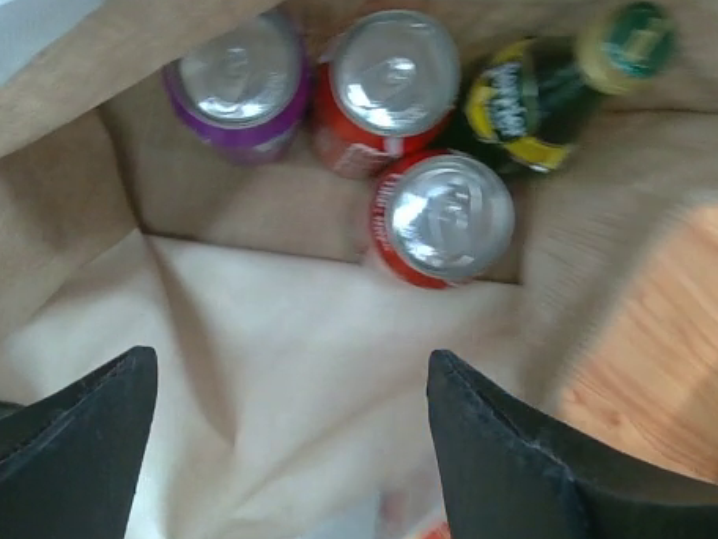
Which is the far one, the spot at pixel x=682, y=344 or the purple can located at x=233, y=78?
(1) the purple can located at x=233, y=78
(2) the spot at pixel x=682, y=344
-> (2) the spot at pixel x=682, y=344
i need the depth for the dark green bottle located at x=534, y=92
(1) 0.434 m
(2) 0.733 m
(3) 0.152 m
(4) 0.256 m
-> (4) 0.256 m
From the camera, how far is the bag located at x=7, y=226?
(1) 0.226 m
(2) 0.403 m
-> (1) 0.226 m
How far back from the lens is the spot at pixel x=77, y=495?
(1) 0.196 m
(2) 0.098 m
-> (2) 0.098 m
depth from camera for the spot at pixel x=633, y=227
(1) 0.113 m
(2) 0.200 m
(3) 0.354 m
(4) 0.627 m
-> (2) 0.200 m
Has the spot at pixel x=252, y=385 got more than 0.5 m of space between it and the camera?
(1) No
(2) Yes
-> (1) No
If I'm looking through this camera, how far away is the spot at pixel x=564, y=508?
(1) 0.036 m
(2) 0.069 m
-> (2) 0.069 m
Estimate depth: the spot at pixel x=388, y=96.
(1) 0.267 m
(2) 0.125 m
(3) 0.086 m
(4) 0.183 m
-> (1) 0.267 m
